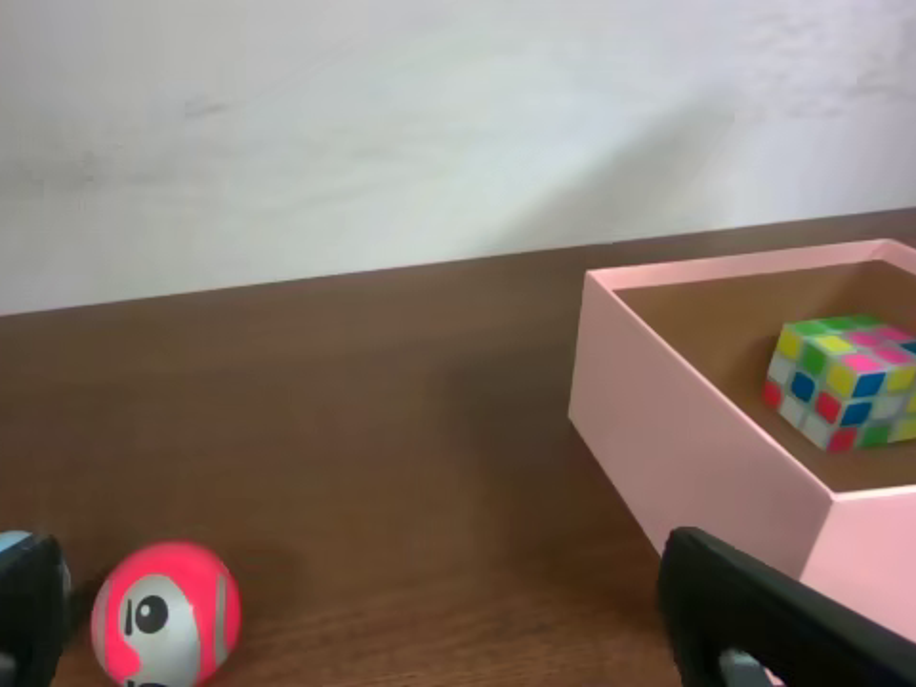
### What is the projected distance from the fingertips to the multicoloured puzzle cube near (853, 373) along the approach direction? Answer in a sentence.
The along-axis distance from the fingertips to the multicoloured puzzle cube near (853, 373) works out to 8.2in.

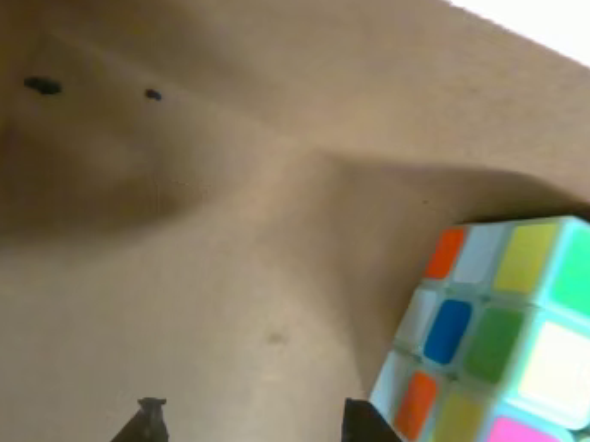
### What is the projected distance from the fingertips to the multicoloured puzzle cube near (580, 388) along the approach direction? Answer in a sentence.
The along-axis distance from the fingertips to the multicoloured puzzle cube near (580, 388) works out to 0.4in.

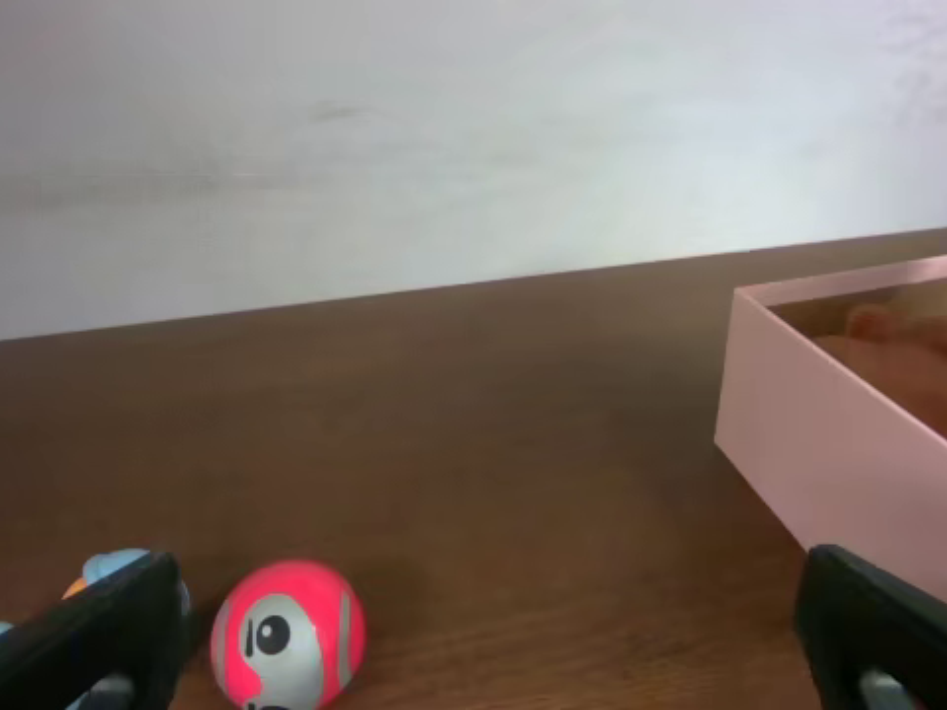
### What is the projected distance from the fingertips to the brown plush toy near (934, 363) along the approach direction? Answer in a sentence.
The along-axis distance from the fingertips to the brown plush toy near (934, 363) works out to 7.9in.

